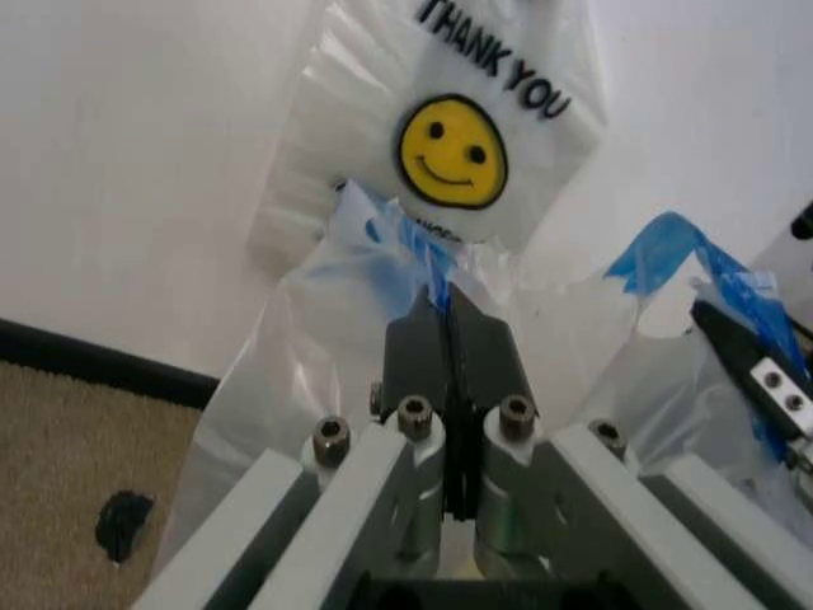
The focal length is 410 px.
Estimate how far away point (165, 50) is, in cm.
35.5
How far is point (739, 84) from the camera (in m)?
0.458
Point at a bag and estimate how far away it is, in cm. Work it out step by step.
Location: (461, 108)
Opposite edges: (281, 135), (598, 135)
Apparent size = 598 - 281 = 317 px
Actual size: about 33.0 cm
Distance = focal length * actual size / apparent size = 410 * 33.0 / 317 = 42.7 cm
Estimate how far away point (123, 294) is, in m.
0.476
